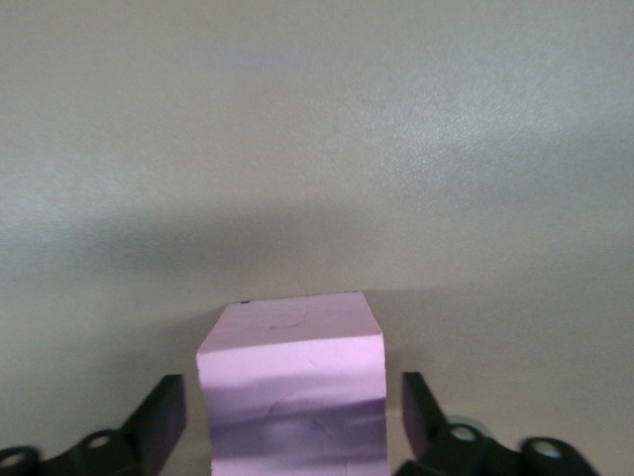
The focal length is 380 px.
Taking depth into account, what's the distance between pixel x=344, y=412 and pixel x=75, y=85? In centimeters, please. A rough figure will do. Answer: approx. 18 centimeters
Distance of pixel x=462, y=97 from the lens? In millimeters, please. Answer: approx. 171 millimeters
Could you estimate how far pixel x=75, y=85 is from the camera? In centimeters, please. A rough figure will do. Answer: approx. 17 centimeters
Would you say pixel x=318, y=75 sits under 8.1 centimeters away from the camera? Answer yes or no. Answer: no
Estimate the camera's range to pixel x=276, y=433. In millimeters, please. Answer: approx. 126 millimeters
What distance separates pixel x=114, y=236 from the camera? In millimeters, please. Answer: approx. 177 millimeters
